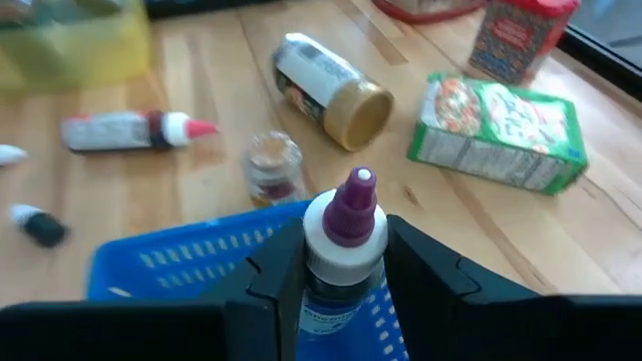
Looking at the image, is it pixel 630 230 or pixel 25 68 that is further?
pixel 25 68

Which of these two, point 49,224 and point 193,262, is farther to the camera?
point 49,224

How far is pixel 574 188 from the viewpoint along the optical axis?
0.863ft

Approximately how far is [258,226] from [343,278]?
0.319 ft

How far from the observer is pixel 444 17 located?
0.43m

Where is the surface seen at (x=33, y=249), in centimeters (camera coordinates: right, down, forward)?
(-20.4, 4.9, 23.0)

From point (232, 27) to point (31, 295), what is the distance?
0.36m

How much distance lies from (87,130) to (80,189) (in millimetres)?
48

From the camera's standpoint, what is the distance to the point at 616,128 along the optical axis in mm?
305

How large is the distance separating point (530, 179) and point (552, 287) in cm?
8.2

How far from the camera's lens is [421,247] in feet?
0.27

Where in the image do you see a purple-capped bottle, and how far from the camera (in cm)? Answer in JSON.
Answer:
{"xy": [345, 236], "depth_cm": 9.1}

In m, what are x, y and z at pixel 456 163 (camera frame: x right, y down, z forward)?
(0.112, -0.013, 0.264)

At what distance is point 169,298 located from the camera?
20.3 cm

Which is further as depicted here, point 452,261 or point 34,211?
point 34,211

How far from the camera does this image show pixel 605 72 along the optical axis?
353mm

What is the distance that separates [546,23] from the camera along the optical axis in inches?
11.55

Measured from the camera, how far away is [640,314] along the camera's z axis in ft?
0.12
